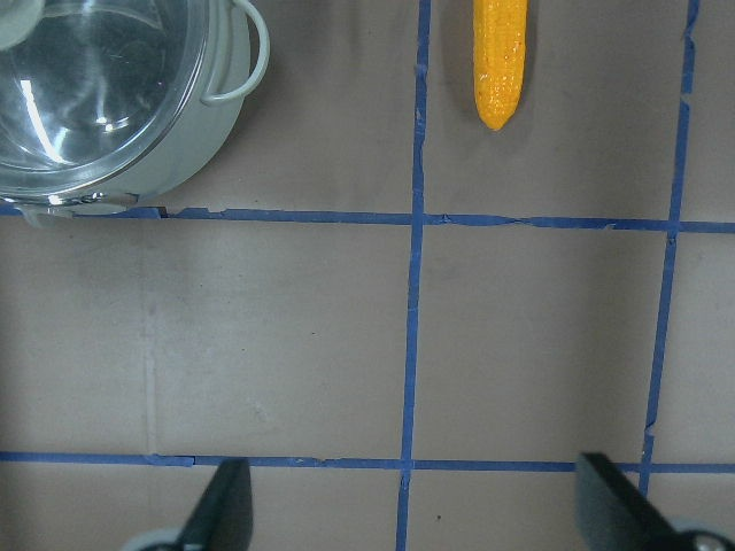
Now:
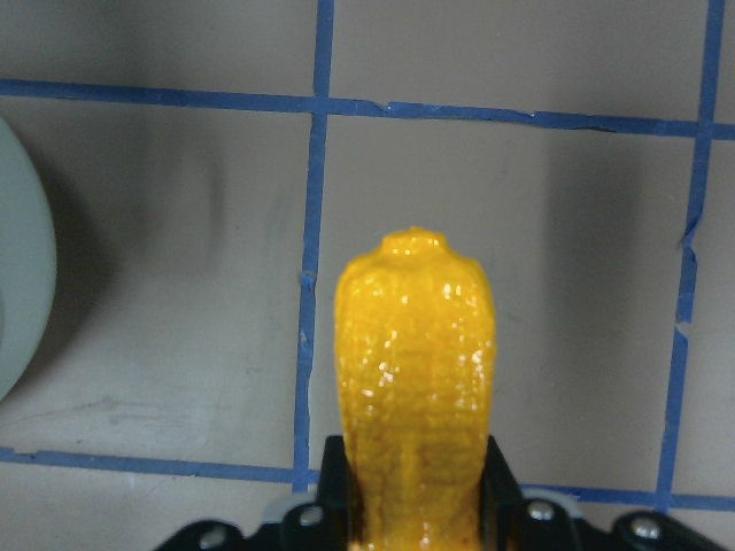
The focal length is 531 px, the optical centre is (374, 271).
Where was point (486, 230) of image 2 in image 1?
[547, 29]
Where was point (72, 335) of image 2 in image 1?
[251, 120]
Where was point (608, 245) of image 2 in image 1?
[633, 37]
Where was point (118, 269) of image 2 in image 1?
[284, 68]
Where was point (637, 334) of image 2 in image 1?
[654, 103]
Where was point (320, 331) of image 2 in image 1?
[431, 109]
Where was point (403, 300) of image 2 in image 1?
out of view
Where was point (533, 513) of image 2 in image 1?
on the gripper
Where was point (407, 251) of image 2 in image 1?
moved
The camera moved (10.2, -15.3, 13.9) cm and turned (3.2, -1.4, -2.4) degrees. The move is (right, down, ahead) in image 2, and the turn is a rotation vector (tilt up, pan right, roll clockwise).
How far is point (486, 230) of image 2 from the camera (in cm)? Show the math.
Same point in image 1: (547, 29)
Lens distortion: small
Without the rotation = (547, 29) rotated by (-3.2, 1.4, 2.4) degrees = (567, 70)
Parallax in y = 70 - 230 = -160 px
Pixels from centre = 70 - 271 = -201 px
Depth = (focal length × move down - pixels from centre × move ahead) / parallax = (531 × (-15.3) - (-201) × 13.9) / (-160) = (-8124.3 - (-2793.9)) / (-160) = -5330.4 / (-160) = 33.3 cm
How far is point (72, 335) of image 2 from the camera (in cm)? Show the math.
Same point in image 1: (251, 120)
Lens distortion: small
Without the rotation = (251, 120) rotated by (-3.2, 1.4, 2.4) degrees = (272, 148)
Parallax in x = 272 - 72 = 200 px
Pixels from centre = 272 - 374 = -102 px
Depth = (focal length × move right - pixels from centre × move ahead) / parallax = (531 × 10.2 - (-102) × 13.9) / 200 = (5416.2 - (-1417.8)) / 200 = 6834 / 200 = 34.2 cm
